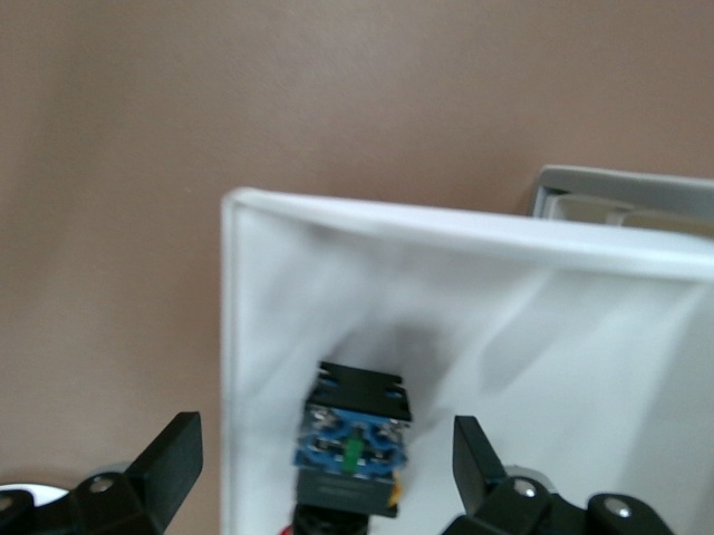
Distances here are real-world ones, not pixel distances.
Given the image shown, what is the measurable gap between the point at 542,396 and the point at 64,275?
30.9 centimetres

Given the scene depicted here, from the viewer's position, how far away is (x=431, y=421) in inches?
6.96

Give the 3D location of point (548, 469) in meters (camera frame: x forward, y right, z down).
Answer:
(0.182, 0.080, 0.085)

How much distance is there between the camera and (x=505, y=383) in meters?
0.170

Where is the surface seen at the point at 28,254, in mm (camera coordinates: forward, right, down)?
(292, -226, -10)

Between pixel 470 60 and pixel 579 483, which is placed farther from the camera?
pixel 470 60

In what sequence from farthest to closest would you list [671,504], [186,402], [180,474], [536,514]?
[186,402] > [671,504] > [180,474] > [536,514]

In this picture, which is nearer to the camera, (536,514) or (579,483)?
(536,514)

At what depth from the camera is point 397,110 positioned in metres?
0.271

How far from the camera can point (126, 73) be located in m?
0.260

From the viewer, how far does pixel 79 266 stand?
29.5cm

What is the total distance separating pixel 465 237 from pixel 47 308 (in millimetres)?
313

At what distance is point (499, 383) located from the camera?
0.557 feet

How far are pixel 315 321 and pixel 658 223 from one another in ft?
0.478

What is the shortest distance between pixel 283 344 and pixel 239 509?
8.1cm

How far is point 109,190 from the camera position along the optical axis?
0.280m

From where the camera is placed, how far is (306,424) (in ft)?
0.506

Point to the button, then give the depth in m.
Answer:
[351,437], 0.153 m
